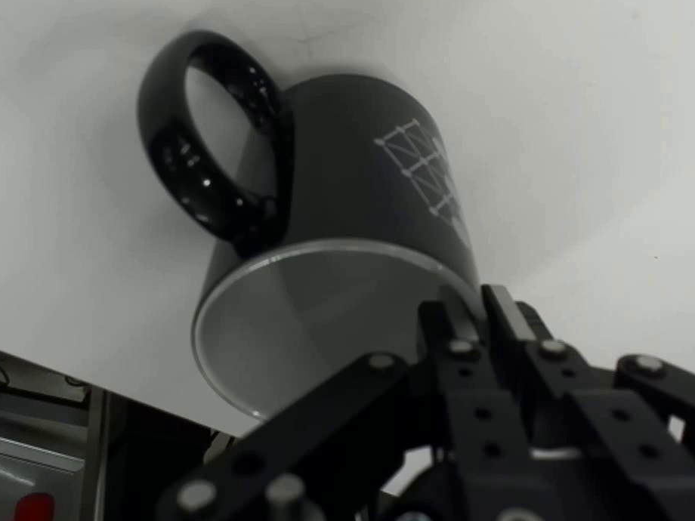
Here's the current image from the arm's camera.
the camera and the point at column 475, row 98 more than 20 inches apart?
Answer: No
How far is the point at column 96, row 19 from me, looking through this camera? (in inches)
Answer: 6.9 inches, roughly.
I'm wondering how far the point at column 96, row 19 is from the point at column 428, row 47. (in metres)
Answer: 0.111 metres or so.
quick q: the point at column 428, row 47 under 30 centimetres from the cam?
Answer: Yes
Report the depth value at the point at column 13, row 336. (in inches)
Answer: That's 10.1 inches.
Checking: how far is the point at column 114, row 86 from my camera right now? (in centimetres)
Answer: I'd estimate 19.0 centimetres.
